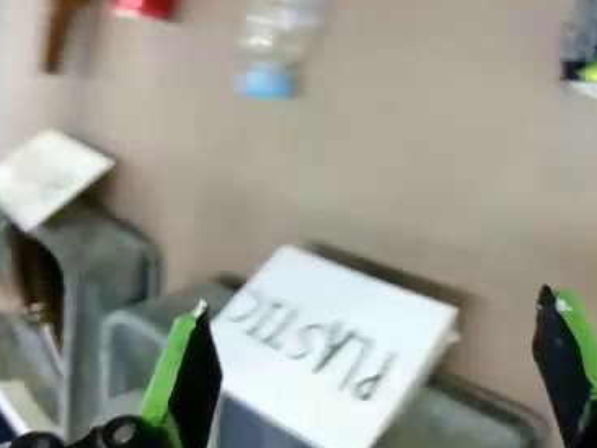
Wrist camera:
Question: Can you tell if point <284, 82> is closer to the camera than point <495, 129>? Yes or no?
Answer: No

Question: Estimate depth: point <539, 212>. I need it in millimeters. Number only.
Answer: 289

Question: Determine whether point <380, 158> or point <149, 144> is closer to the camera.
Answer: point <380, 158>

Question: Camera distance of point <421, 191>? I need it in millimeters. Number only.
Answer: 330

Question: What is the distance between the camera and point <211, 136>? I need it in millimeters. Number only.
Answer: 428

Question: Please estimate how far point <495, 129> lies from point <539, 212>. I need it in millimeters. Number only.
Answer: 50

